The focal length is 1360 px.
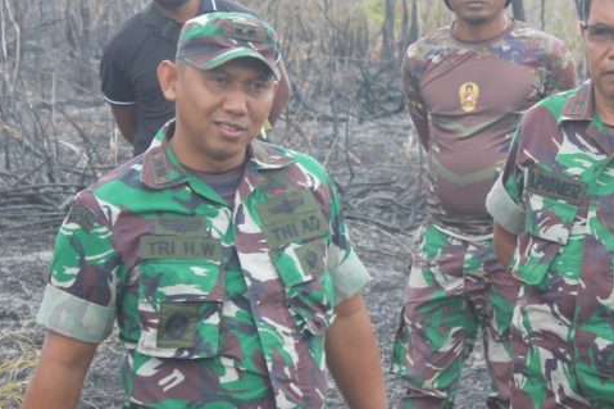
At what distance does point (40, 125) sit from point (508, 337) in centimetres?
496

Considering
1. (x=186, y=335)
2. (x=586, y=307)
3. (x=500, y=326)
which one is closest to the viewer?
(x=186, y=335)

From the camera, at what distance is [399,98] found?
11.5 meters

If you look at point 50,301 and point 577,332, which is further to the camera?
point 577,332

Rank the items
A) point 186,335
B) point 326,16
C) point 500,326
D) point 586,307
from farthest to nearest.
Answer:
1. point 326,16
2. point 500,326
3. point 586,307
4. point 186,335

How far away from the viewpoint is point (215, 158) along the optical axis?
99.8 inches

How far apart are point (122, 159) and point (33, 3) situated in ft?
14.5

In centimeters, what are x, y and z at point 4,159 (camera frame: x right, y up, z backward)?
(-196, 29, -877)

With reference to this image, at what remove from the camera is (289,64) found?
10.3 m

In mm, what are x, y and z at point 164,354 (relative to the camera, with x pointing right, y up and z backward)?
(-253, -267, -2413)

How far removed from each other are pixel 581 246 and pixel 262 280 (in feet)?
2.77

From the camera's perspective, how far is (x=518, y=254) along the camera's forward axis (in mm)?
3165

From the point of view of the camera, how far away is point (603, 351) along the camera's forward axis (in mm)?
2890

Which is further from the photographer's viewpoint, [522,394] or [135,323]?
[522,394]

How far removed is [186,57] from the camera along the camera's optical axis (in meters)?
2.59

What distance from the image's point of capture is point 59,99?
1123 centimetres

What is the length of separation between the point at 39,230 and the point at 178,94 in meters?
5.44

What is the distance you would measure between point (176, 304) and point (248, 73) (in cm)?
47

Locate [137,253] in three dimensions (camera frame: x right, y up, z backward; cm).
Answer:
(-30, -9, -243)

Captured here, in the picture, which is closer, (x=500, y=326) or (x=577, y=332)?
(x=577, y=332)

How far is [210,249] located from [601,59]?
44.2 inches

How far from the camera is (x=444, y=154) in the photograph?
435 centimetres

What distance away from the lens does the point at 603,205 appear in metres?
2.96
